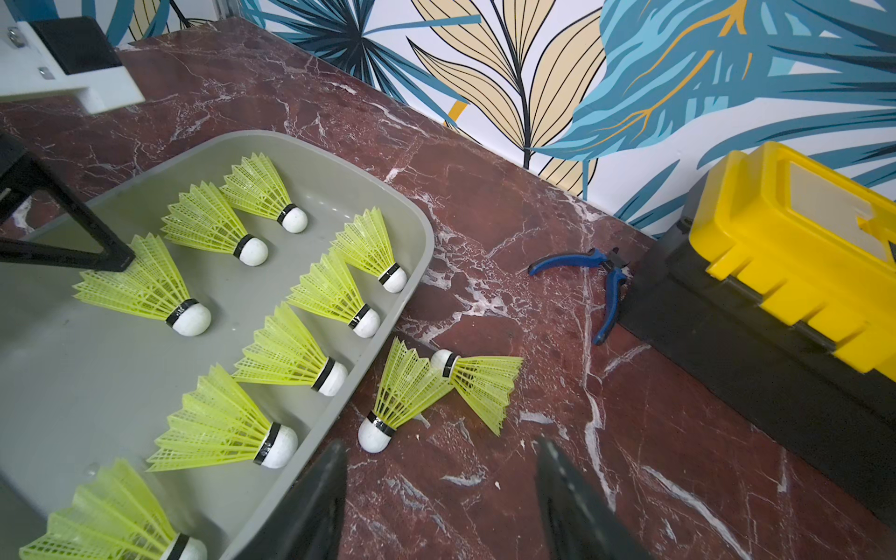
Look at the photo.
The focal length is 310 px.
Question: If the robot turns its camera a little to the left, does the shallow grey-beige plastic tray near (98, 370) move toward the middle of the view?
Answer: Yes

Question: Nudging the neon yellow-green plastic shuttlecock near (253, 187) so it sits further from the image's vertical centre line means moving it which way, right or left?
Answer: Left

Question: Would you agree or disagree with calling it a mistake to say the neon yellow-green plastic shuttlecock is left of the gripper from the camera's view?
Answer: Disagree

